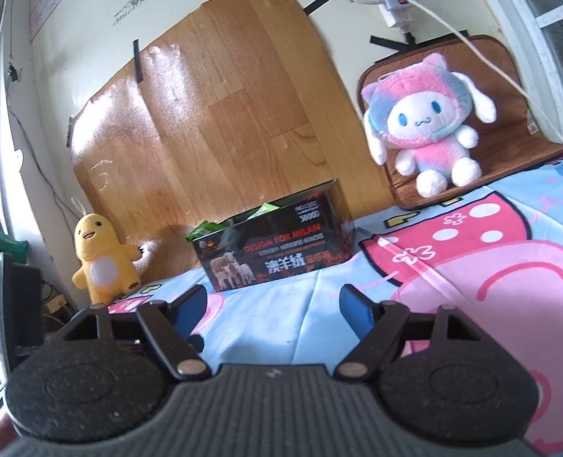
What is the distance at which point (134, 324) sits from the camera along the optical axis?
0.08m

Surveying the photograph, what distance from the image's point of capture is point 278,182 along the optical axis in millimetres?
525

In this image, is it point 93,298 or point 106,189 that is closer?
point 93,298

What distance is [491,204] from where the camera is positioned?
0.25 meters

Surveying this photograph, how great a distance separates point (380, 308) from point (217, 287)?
299 millimetres

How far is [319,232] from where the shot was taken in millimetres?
292

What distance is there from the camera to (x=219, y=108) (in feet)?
1.62

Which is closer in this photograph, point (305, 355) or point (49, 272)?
point (305, 355)

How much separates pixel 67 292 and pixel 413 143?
0.93m

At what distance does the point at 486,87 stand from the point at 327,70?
308 millimetres

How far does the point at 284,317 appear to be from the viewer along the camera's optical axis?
236mm

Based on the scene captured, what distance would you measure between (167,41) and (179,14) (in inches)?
2.81

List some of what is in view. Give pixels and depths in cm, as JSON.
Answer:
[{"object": "black box", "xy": [275, 246], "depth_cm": 31.3}]

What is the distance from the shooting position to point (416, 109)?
30.8cm

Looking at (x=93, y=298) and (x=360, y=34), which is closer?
(x=360, y=34)

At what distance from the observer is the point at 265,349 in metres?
0.20

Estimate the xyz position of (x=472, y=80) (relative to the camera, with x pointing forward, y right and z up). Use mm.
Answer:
(348, 348, 265)

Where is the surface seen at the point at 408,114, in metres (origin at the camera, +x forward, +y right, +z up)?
(0.318, 0.173, 0.153)
